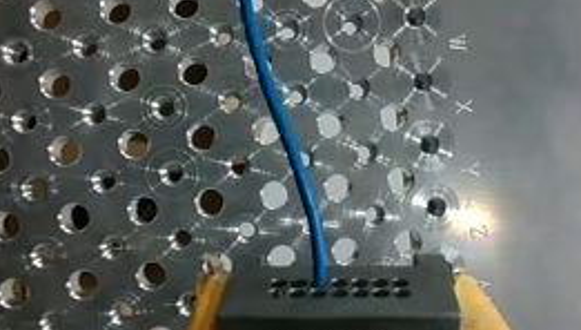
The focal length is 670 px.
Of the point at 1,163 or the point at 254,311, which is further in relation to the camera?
the point at 1,163

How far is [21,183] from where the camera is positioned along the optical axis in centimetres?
20.3

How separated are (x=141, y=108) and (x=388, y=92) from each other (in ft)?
0.248

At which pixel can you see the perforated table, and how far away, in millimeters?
[21,143], 203 millimeters

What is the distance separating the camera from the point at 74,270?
8.00 inches

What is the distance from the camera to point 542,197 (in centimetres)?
21.1

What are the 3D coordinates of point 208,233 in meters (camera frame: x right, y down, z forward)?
(-0.025, 0.021, 0.205)

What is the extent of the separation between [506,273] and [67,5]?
0.515ft

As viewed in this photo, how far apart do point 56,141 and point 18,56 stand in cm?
2.7

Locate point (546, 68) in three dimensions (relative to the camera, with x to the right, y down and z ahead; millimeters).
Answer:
(82, -31, 212)

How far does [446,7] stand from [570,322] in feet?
0.355

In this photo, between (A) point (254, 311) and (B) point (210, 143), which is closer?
(A) point (254, 311)

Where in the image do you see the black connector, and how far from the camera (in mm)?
(339, 299), 113 mm

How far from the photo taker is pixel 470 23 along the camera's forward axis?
21.2 centimetres

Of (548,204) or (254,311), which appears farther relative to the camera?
(548,204)

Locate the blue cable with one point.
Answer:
(283, 108)

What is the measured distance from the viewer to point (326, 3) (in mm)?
209

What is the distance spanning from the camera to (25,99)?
0.204 metres

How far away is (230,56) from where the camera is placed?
20.7 centimetres

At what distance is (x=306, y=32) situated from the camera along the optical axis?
0.209m
